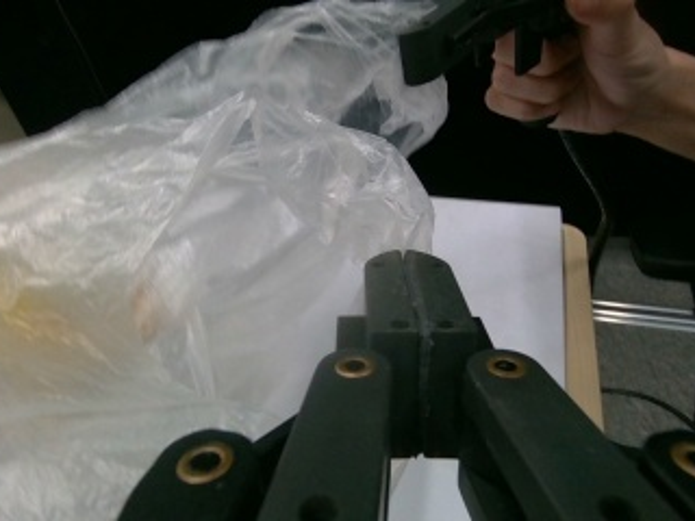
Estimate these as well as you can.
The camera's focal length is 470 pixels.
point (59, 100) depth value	131 cm.
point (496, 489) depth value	7 cm.
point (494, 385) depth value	7 cm.
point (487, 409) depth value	6 cm.
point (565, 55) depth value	25 cm.
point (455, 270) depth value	45 cm.
